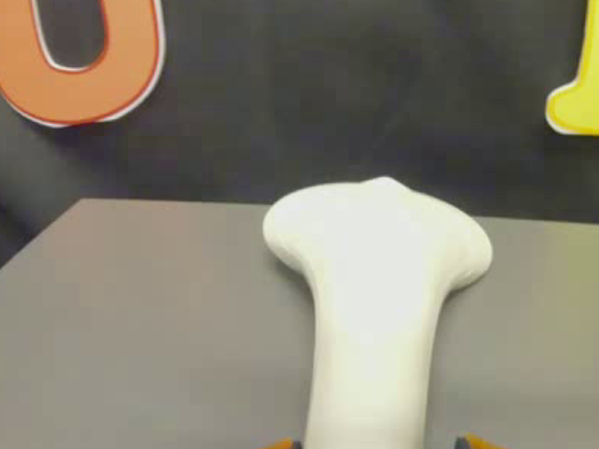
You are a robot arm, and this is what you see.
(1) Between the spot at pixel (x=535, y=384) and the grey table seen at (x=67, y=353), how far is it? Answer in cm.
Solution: about 18.5 centimetres
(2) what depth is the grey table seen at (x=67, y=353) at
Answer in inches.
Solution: about 7.3 inches
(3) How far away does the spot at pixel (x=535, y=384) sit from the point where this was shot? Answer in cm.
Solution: about 14.7 centimetres
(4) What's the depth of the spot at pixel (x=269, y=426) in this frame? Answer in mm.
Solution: about 145 millimetres
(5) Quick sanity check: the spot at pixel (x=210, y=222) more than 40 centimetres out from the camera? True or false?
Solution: false
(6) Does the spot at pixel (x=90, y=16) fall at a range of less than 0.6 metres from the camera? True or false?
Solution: true
